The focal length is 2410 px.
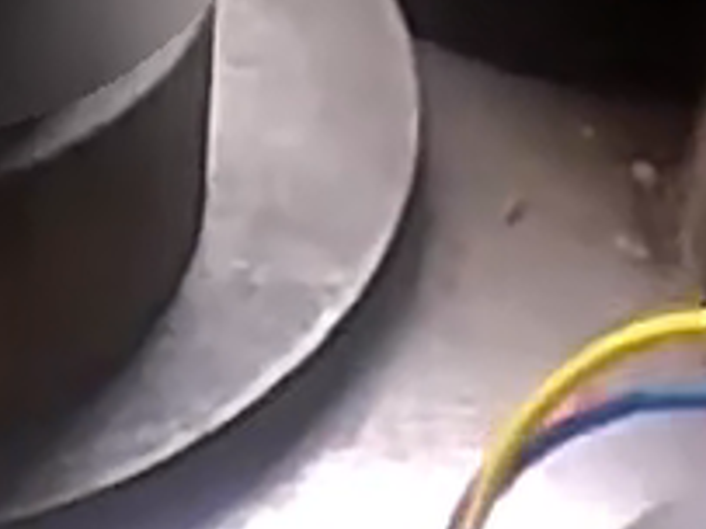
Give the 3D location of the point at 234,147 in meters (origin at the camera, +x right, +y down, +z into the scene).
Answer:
(-0.026, -0.025, 0.529)

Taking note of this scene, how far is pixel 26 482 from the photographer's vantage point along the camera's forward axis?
47.4 centimetres

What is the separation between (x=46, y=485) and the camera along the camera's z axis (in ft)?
1.556

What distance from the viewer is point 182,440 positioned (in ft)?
1.559

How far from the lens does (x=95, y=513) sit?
0.483m

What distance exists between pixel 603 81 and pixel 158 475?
156 millimetres

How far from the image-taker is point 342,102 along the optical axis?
1.780 ft

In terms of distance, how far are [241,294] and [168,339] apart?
1.9 centimetres

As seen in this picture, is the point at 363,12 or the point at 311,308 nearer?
the point at 311,308

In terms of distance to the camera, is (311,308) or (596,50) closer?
(311,308)

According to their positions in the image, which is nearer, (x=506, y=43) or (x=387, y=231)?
(x=387, y=231)

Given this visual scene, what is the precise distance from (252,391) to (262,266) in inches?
1.29

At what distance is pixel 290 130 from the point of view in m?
0.534

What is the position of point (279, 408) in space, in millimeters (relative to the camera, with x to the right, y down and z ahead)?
(-15, 29, 494)

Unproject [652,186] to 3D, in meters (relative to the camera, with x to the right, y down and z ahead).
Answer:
(0.068, -0.018, 0.563)

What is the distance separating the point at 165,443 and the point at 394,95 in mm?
112

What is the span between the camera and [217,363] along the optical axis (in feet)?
1.601

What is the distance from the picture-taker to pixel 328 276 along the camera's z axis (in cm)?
50.6

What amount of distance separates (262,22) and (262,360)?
10.0 centimetres

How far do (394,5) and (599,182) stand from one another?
62 millimetres

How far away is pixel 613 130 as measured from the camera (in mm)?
567
